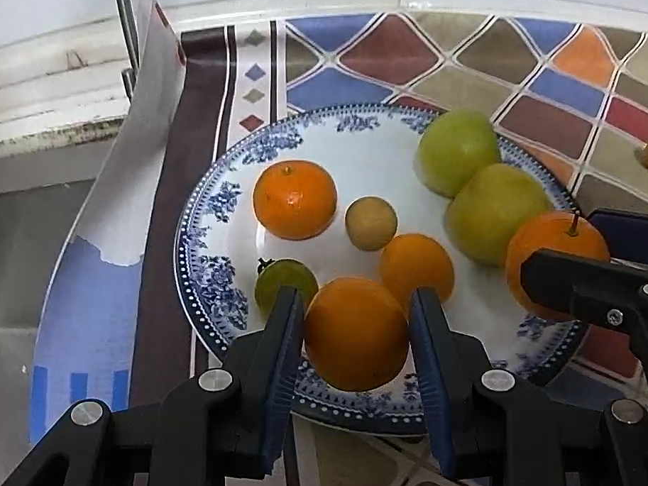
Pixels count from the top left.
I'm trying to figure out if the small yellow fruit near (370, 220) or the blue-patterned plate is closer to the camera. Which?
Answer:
small yellow fruit
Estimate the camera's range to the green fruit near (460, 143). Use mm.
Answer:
227
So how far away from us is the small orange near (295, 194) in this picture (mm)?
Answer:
208
